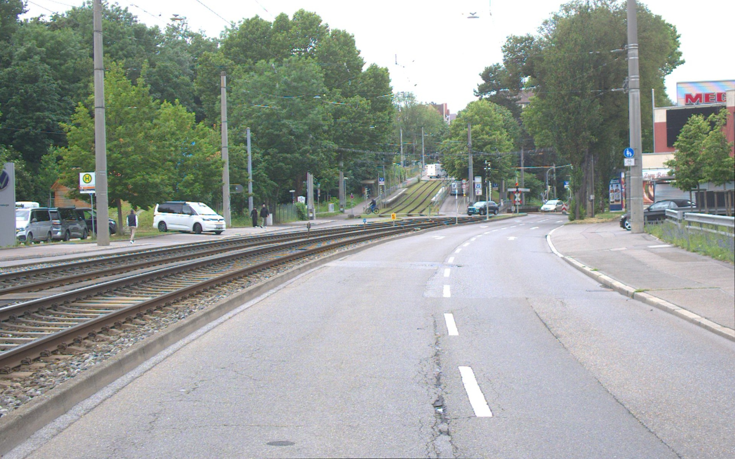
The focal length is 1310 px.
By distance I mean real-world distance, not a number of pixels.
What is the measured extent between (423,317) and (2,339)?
225 inches

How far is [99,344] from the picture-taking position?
1424cm

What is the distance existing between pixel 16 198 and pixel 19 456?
1962 inches

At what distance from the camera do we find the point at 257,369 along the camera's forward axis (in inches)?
478

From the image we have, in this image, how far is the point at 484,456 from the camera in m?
8.13

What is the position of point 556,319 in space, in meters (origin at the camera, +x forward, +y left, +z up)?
(17.60, -2.56, -1.26)

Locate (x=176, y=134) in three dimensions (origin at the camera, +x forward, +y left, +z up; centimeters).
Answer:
(7571, 1088, 517)

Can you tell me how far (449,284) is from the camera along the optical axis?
25.0 m

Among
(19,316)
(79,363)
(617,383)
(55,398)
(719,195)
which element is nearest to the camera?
(55,398)

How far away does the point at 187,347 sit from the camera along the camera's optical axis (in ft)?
44.8

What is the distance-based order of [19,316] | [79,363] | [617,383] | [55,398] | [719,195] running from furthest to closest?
[719,195] > [19,316] > [79,363] > [617,383] > [55,398]

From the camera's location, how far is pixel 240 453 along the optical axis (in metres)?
8.16

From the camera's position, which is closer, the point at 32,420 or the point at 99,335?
the point at 32,420

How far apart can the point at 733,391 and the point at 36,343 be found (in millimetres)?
7854

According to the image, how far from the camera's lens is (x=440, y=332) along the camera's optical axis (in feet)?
52.3

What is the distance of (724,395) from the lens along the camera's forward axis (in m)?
10.7

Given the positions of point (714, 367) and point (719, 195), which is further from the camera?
point (719, 195)

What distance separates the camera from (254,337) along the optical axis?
14901mm

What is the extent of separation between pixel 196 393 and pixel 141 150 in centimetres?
6214

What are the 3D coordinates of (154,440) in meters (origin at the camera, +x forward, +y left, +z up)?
(8.47, 1.36, -1.38)

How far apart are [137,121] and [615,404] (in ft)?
212

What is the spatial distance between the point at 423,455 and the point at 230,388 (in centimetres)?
312
